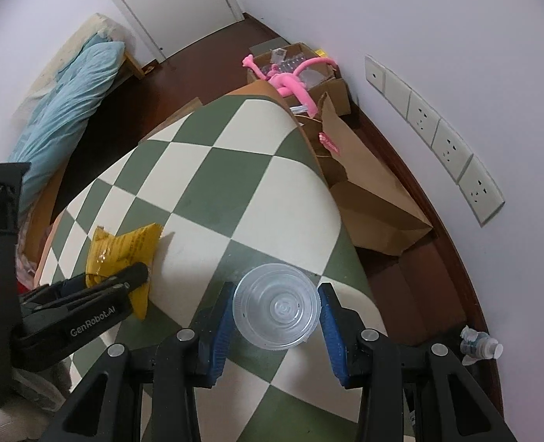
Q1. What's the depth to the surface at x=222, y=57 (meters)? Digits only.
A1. 1.306

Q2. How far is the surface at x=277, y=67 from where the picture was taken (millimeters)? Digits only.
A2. 738

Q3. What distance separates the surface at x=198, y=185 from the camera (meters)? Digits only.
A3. 0.213

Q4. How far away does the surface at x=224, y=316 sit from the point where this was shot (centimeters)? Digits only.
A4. 8.9

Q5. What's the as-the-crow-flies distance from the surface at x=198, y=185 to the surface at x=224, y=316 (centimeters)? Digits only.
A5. 15.1

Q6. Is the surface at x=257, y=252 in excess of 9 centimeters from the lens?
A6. yes

